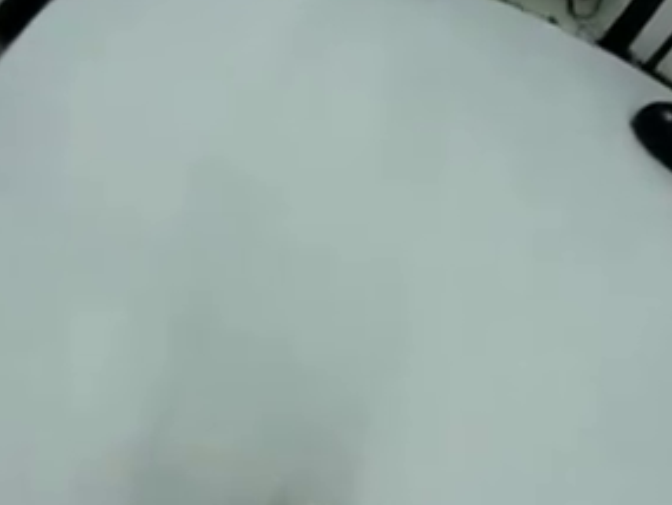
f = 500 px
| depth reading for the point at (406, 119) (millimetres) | 263 |
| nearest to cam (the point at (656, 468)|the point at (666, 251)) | point at (656, 468) |
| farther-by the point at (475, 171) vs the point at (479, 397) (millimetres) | 57 |
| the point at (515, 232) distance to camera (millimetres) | 239 |
